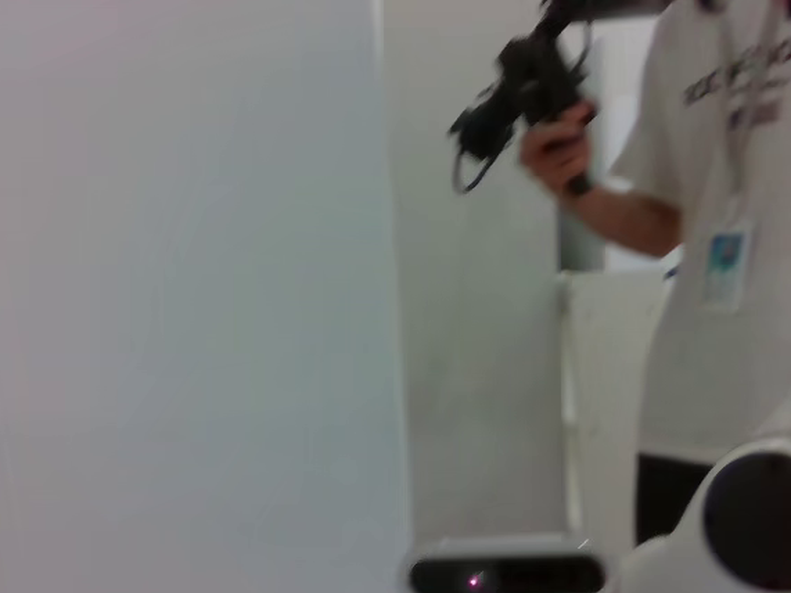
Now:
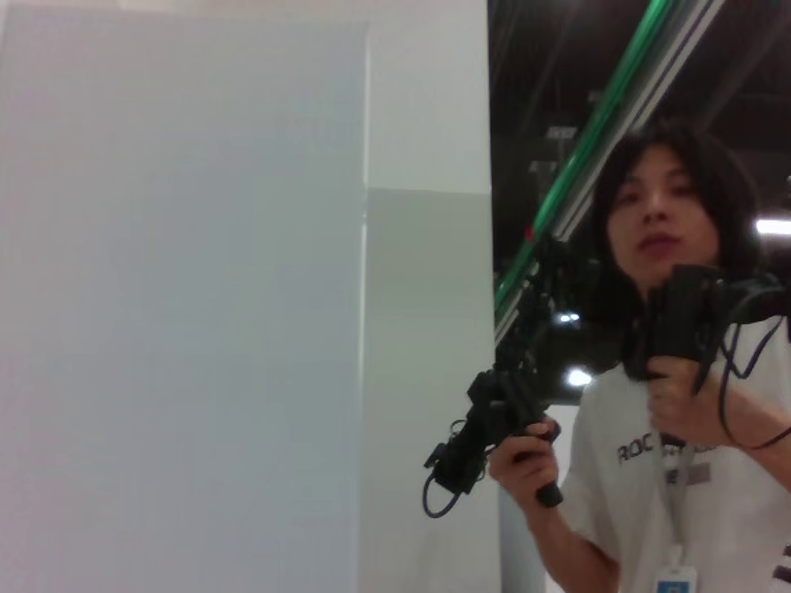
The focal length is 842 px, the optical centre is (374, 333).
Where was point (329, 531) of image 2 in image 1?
[359, 241]
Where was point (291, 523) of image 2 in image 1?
[320, 238]
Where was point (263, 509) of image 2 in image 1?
[289, 227]
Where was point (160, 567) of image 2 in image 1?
[196, 295]
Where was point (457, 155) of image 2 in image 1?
out of view
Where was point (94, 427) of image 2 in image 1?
[97, 161]
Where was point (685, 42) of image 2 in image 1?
out of view
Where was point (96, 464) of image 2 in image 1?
[108, 201]
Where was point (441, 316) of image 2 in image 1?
out of view
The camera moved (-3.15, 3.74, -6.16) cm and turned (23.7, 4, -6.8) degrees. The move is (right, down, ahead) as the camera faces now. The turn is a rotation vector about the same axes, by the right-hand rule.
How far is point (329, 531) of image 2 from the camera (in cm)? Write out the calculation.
Match in image 1: (359, 241)
Lens distortion: small
Corrected for the turn = (359, 241) rotated by (-23.7, -4, 6.8) degrees = (287, 593)
Shift in y = 593 - 531 = 62 px
Pixels from centre = 593 - 333 = 260 px
Depth = (focal length * move down - pixels from centre * move ahead) / shift = (842 * 3.74 - 260 * (-6.16)) / 62 = (3149.08 - (-1601.6)) / 62 = 4750.68 / 62 = 76.6 cm
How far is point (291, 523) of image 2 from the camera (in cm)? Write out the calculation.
Match in image 1: (320, 238)
Lens distortion: small
Corrected for the turn = (320, 238) rotated by (-23.7, -4, 6.8) degrees = (247, 585)
Shift in y = 585 - 523 = 62 px
Pixels from centre = 585 - 333 = 252 px
Depth = (focal length * move down - pixels from centre * move ahead) / shift = (842 * 3.74 - 252 * (-6.16)) / 62 = (3149.08 - (-1552.32)) / 62 = 4701.4 / 62 = 75.8 cm
